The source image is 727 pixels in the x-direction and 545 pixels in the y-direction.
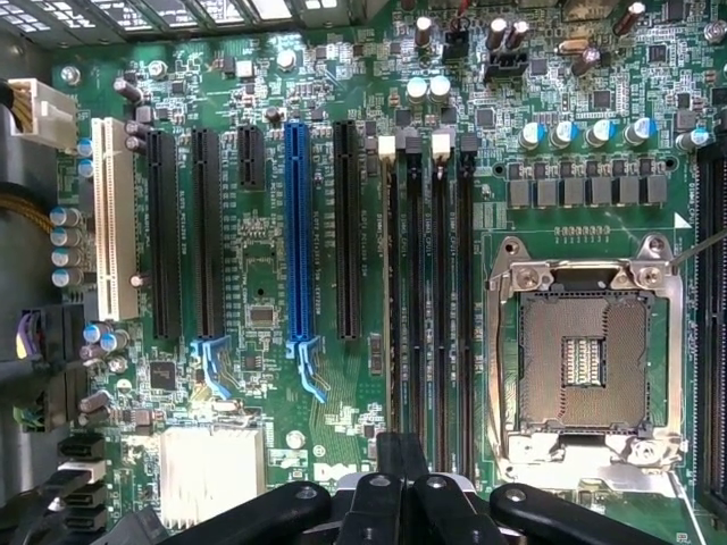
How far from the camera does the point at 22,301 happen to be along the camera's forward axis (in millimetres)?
193

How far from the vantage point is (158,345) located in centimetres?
20.3

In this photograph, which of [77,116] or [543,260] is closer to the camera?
[543,260]

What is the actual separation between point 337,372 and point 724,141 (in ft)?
0.567

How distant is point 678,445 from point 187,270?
219 millimetres

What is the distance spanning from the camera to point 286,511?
0.279ft

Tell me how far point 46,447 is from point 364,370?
0.150 meters

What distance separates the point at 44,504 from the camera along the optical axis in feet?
0.601

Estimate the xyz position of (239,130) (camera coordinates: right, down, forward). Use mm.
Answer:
(-51, -61, 185)

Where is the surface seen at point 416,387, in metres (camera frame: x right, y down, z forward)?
(0.023, 0.046, 0.189)

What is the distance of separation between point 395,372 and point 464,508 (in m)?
0.103

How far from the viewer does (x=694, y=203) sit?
0.578 feet

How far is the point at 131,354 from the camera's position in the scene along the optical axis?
0.672 feet

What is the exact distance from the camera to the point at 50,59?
203mm

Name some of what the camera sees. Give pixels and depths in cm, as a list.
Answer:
- open socket [586,357]: 18.2 cm
- green board [260,273]: 19.7 cm

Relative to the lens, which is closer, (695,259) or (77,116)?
(695,259)

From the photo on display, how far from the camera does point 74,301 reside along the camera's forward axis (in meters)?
0.206
